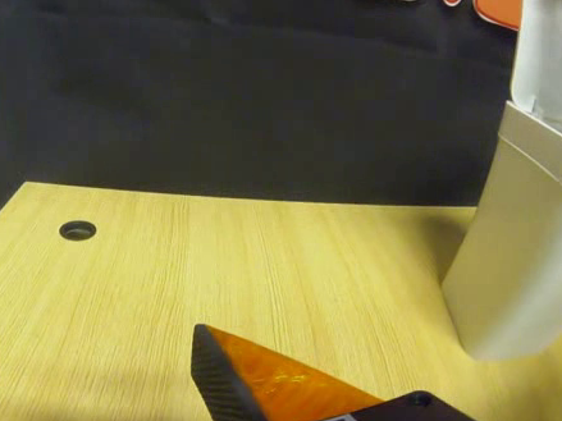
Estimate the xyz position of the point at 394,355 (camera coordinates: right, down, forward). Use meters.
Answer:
(0.155, 0.190, 0.457)

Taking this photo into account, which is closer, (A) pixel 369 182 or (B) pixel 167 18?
(B) pixel 167 18

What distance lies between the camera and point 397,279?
1.925 ft

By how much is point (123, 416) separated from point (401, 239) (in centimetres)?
51.5

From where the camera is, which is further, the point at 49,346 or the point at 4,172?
the point at 4,172

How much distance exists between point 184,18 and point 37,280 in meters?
0.447

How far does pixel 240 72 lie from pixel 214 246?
0.284 meters

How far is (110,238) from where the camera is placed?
55.1 centimetres

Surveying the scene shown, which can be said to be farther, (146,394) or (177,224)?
(177,224)

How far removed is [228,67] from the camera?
55.0 centimetres

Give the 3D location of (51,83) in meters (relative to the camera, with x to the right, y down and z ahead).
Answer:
(-0.333, -0.218, 0.512)

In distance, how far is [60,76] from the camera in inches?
20.02

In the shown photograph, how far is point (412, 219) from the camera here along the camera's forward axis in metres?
0.749

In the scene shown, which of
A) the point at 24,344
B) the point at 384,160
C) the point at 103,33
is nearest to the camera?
the point at 24,344

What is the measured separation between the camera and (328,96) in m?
0.605

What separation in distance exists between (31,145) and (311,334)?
542 mm

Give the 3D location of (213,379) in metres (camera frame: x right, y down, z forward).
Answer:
(-0.018, 0.069, 0.137)

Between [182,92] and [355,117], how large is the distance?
27.5 centimetres

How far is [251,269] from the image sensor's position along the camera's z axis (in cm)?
55.7

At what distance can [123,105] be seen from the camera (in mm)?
559

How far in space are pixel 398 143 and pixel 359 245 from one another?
196 mm

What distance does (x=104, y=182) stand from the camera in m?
0.639

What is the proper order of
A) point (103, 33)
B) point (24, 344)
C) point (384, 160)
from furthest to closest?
1. point (384, 160)
2. point (103, 33)
3. point (24, 344)
